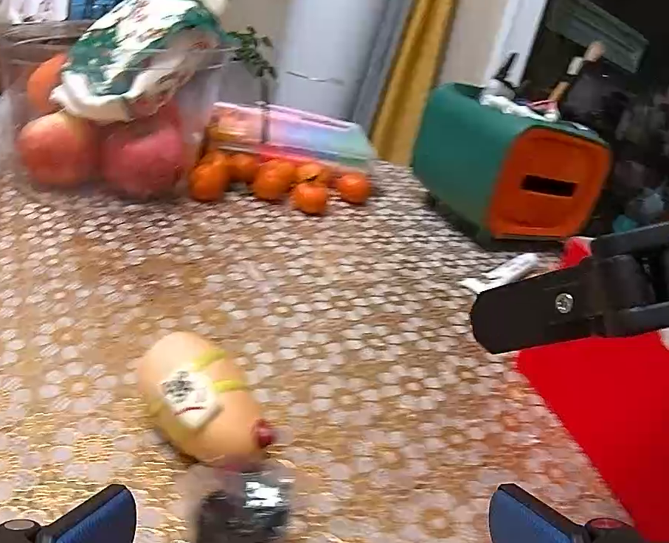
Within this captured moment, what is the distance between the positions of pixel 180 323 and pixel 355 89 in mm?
1515

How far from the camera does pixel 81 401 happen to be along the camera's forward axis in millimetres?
267

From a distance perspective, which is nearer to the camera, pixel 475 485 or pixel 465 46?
pixel 475 485

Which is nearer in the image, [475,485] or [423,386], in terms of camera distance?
[475,485]

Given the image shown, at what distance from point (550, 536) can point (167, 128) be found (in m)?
0.470

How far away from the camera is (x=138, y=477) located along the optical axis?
0.236m

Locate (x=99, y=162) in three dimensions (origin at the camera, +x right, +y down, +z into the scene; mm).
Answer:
(-209, -104, 463)

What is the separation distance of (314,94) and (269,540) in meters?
1.663

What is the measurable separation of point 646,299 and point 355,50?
5.567 ft

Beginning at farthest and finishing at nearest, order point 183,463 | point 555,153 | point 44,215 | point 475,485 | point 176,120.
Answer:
point 555,153, point 176,120, point 44,215, point 475,485, point 183,463

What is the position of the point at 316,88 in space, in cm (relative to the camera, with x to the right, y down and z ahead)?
(-5.5, -59.0, 171.1)

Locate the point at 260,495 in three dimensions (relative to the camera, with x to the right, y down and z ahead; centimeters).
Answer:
(-2.9, 8.9, 20.6)

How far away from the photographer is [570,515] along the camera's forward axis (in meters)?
0.277

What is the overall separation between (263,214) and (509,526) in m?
0.434

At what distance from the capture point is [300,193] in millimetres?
534

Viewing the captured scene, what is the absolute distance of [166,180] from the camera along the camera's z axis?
483 mm

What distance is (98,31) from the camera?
45.5 cm

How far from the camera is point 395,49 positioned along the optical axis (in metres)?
1.582

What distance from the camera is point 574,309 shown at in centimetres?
13.6

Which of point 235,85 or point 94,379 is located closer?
point 94,379

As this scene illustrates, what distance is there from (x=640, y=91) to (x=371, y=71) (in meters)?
1.263

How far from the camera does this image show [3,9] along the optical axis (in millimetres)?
1435

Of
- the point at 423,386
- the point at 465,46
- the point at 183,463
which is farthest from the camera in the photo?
the point at 465,46
